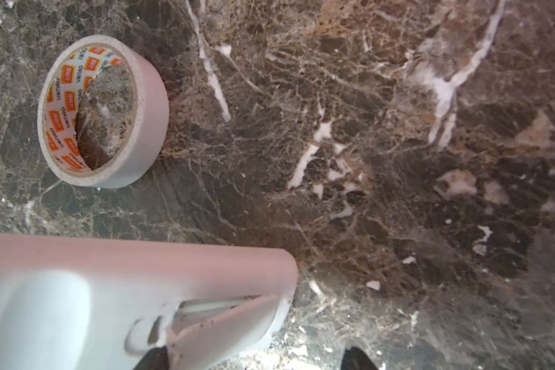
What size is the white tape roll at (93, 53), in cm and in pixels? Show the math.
Physical span ≈ 8.7 cm
Edge pixels: (96, 186), (110, 37)
Apparent span = √((110 - 96)² + (186 - 37)²) = 150 px
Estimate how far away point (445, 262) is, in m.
0.140
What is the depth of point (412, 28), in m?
0.151
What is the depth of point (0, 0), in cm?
26.9
